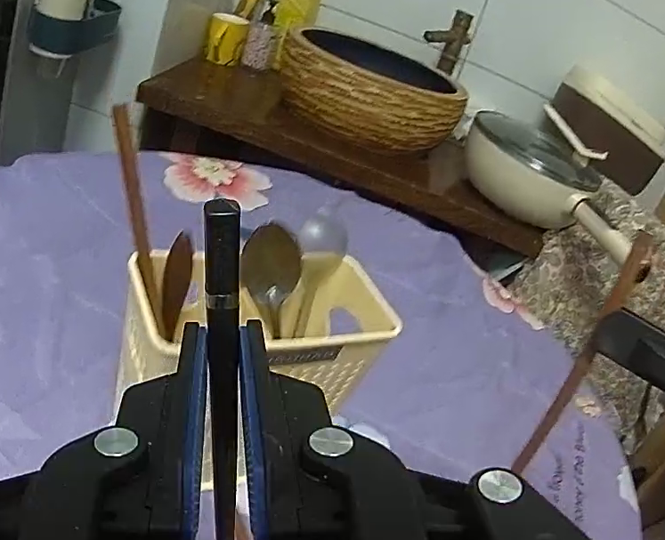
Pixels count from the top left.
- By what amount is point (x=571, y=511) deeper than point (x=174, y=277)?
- The extra depth of point (x=571, y=511) over point (x=174, y=277) is 0.162 meters.
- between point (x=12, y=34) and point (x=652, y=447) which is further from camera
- Between point (x=12, y=34) and point (x=652, y=447), the more distant from the lens is point (x=652, y=447).
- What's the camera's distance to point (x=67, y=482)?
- The camera sees point (x=67, y=482) at a depth of 0.069 meters.
